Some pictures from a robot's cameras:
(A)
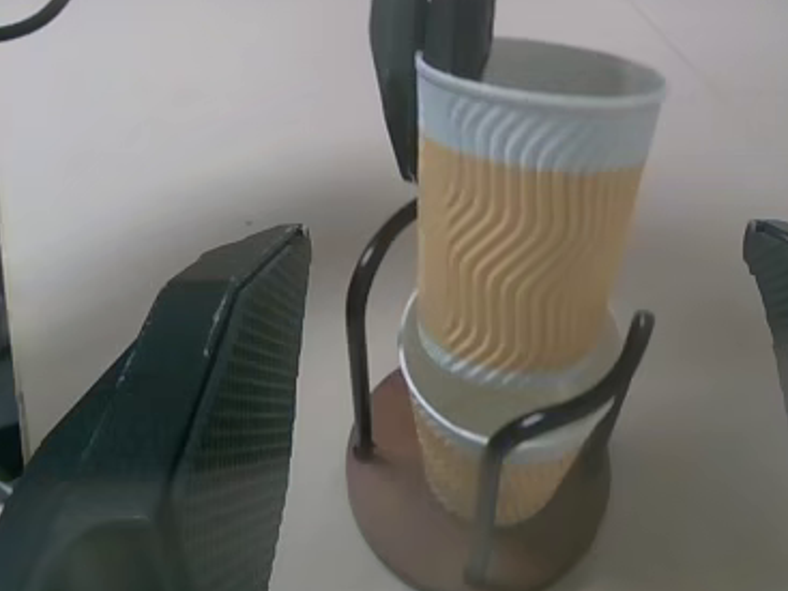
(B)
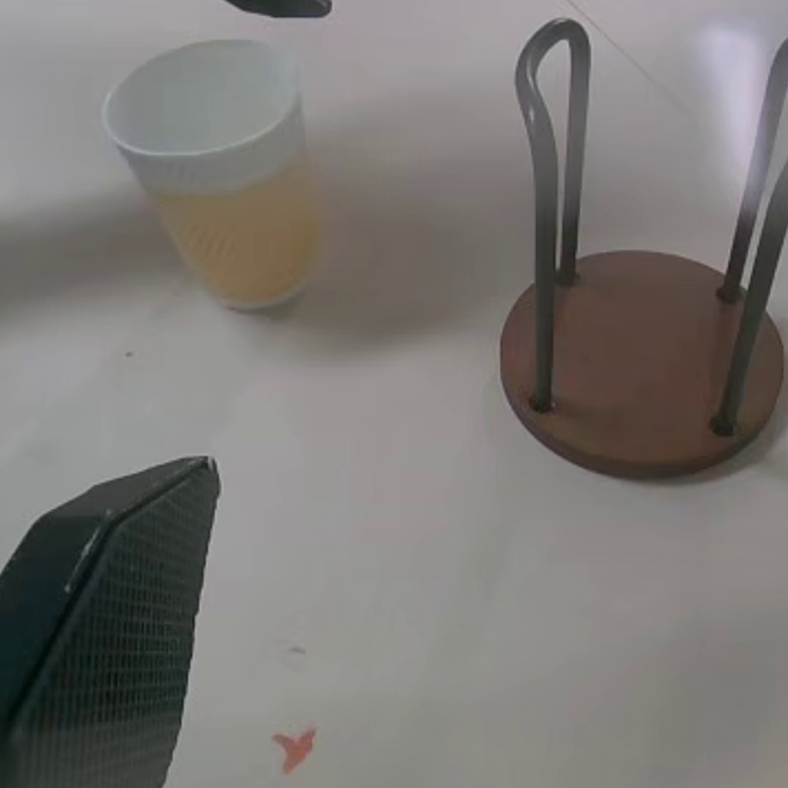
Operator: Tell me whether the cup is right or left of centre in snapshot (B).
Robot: Left.
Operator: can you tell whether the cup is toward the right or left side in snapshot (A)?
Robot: Right.
